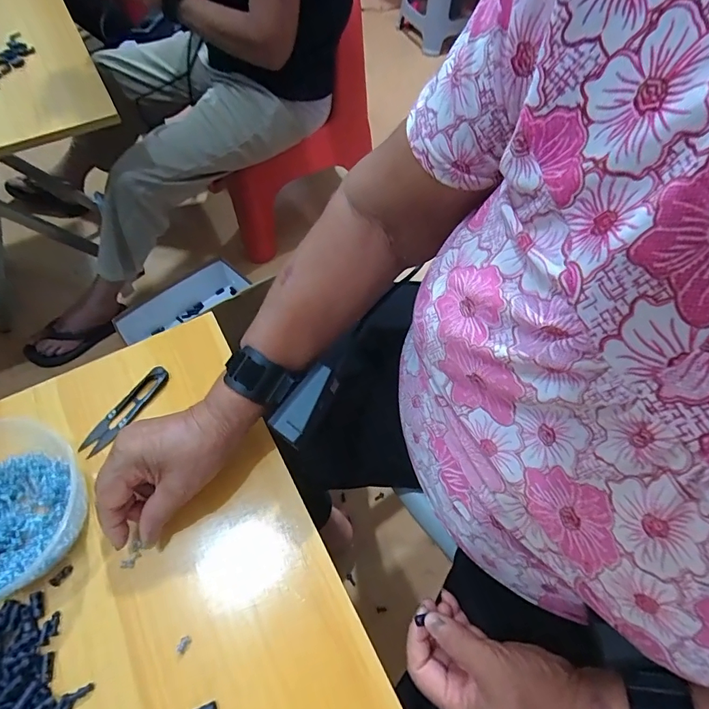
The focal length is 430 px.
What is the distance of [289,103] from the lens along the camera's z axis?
88.1 centimetres

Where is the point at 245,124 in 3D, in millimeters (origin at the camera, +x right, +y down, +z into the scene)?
(-216, -458, 863)

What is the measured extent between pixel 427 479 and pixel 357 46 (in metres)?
0.96

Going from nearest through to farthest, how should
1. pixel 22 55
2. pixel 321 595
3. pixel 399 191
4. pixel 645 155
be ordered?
pixel 645 155 → pixel 399 191 → pixel 321 595 → pixel 22 55

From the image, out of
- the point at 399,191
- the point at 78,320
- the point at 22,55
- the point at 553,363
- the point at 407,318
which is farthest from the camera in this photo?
the point at 78,320

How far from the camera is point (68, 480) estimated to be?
0.38 metres

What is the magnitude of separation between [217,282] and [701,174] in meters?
1.05

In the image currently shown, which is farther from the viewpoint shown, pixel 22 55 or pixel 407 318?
pixel 22 55

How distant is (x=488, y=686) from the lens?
0.999 feet

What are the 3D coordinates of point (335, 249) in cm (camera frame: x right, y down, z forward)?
(-1.4, -8.1, 33.5)

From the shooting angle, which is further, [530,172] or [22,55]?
[22,55]

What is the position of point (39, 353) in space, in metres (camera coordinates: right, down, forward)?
(-0.696, -0.002, 0.959)

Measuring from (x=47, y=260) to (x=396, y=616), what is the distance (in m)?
1.16

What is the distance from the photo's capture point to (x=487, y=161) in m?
0.26

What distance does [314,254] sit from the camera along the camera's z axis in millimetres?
346

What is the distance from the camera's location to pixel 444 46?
169.3cm

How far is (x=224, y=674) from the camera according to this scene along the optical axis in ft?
1.06

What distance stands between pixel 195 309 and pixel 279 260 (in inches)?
9.96

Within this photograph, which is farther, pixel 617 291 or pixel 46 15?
pixel 46 15

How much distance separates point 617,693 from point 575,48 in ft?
1.24

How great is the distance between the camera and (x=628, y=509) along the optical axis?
0.21 meters

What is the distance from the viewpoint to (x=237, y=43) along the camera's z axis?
0.75 metres

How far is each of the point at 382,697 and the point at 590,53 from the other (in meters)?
0.41
